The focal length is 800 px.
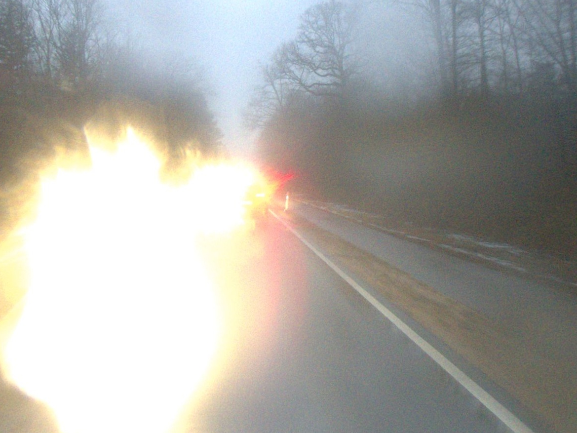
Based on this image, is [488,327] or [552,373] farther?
[488,327]

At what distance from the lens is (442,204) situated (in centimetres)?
3585

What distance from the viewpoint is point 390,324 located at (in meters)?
9.62

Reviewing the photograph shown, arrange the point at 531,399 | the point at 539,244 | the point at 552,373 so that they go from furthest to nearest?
the point at 539,244 > the point at 552,373 > the point at 531,399

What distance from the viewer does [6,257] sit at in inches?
712

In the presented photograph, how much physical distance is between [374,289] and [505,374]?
14.8 ft

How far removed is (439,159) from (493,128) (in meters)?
8.17

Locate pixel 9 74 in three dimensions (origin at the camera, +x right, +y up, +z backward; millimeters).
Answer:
(-13102, 6352, -36751)

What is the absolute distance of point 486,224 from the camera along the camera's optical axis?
2901 centimetres

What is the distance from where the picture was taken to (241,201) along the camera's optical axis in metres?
28.6

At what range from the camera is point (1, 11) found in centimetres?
3618

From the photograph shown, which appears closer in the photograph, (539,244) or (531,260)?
(531,260)

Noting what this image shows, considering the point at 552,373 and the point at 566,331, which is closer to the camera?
the point at 552,373

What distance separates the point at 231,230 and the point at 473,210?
374 inches

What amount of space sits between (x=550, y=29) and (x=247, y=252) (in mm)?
12412

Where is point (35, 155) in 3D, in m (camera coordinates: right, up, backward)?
(-15.21, 3.49, -47.30)

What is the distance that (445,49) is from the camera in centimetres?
3991

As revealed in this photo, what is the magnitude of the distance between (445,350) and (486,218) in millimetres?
22197

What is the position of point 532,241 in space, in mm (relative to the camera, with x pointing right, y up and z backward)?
(7079, -673, -23391)

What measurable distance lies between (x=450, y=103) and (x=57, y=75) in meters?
23.5

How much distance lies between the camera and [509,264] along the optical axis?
16791 millimetres

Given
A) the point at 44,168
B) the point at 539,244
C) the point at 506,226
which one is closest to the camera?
the point at 539,244

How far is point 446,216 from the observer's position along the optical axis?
114 feet
